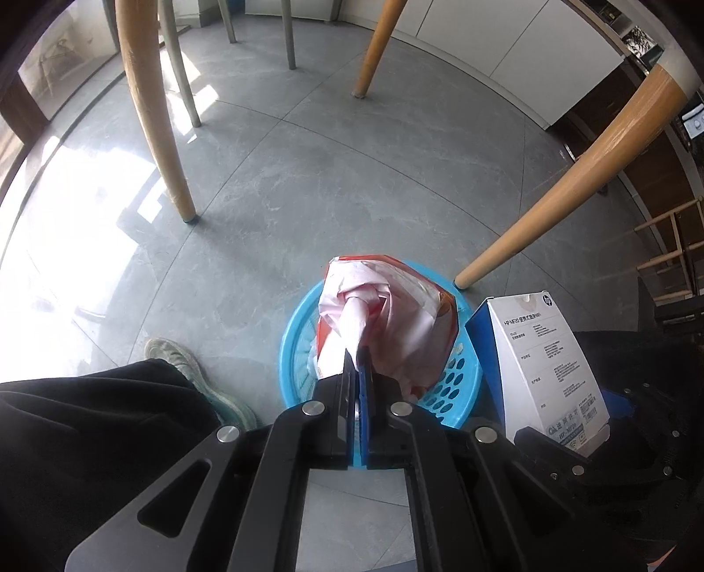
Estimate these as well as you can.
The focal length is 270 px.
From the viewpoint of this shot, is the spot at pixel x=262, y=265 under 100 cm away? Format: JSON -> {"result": true}
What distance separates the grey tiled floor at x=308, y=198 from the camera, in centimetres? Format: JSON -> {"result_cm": 61.0}
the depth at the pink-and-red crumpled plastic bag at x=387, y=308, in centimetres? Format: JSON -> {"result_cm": 12.0}
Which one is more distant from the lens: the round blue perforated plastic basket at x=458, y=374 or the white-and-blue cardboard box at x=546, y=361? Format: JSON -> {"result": "round blue perforated plastic basket"}
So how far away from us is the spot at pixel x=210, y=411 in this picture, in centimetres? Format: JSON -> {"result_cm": 33.9}
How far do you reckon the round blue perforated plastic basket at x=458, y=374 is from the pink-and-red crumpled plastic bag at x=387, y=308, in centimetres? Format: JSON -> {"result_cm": 30.7}
